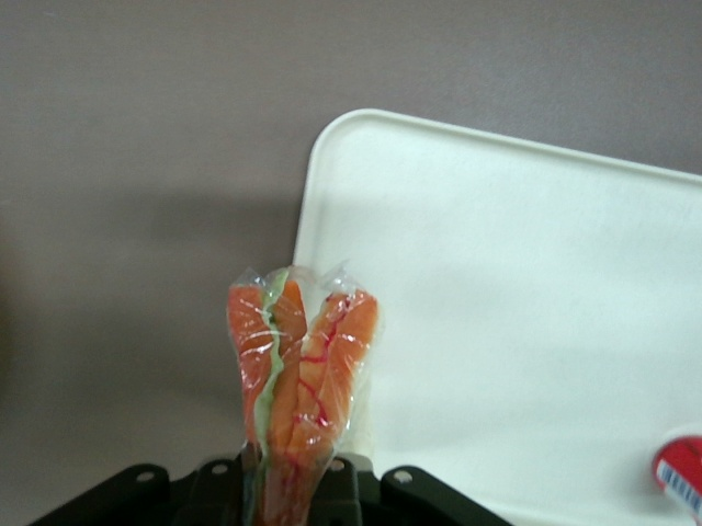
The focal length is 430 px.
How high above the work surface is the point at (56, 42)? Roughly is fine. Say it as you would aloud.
zero centimetres
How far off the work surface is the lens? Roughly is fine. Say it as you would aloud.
twenty-eight centimetres
